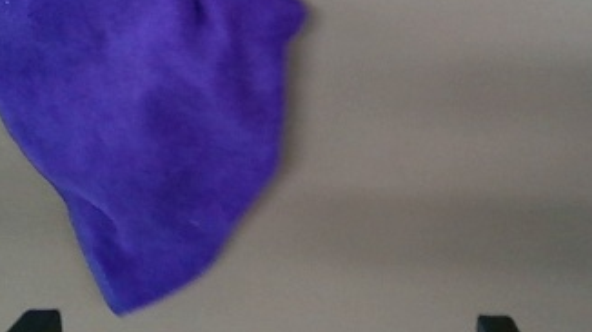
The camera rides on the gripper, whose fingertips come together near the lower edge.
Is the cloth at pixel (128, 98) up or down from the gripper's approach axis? up
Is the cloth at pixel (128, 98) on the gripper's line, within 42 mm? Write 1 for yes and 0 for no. 0
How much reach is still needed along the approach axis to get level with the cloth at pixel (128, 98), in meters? 0.172
